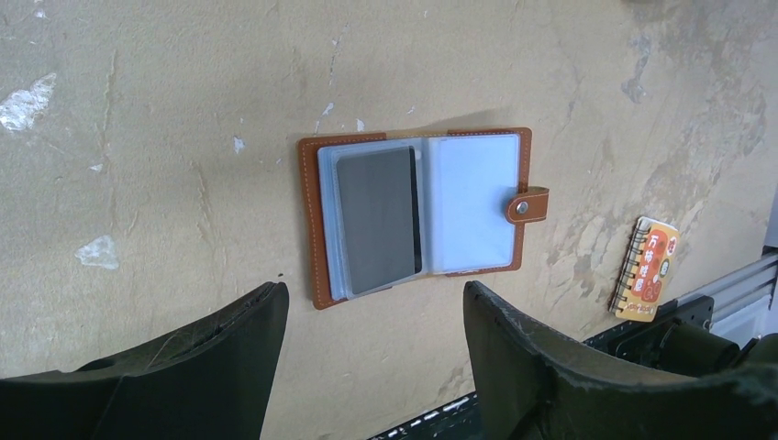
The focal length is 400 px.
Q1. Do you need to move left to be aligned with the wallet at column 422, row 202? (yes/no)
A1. No.

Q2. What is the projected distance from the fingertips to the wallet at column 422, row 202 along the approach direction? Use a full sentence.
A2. Counting only the direction the gripper points, the wallet at column 422, row 202 is ahead of the jaw tips by 105 millimetres.

